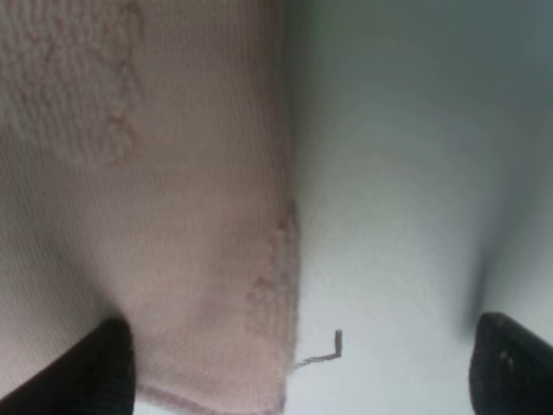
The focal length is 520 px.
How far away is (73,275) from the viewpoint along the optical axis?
11.0 cm

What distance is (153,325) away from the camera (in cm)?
11.5

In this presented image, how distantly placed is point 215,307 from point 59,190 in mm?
40

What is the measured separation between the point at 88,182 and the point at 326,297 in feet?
0.179

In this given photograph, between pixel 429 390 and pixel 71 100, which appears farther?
pixel 429 390

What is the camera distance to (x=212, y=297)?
0.369 ft

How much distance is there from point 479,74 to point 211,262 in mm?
62

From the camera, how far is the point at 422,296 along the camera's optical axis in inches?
4.53

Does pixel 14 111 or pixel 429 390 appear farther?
pixel 429 390

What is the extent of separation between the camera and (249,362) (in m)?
0.119

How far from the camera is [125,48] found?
3.55 inches

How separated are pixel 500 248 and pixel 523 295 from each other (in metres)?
0.014

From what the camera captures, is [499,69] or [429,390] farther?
[429,390]

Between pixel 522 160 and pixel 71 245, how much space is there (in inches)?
3.56

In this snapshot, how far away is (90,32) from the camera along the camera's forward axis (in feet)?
0.292

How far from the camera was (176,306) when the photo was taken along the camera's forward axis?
0.114 metres

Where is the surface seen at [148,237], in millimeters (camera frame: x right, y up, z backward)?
(-26, -6, -107)

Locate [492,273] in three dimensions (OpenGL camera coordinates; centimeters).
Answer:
(4.6, -1.5, -11.3)

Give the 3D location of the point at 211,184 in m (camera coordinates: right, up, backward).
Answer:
(-0.012, 0.004, -0.101)

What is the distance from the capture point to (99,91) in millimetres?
93
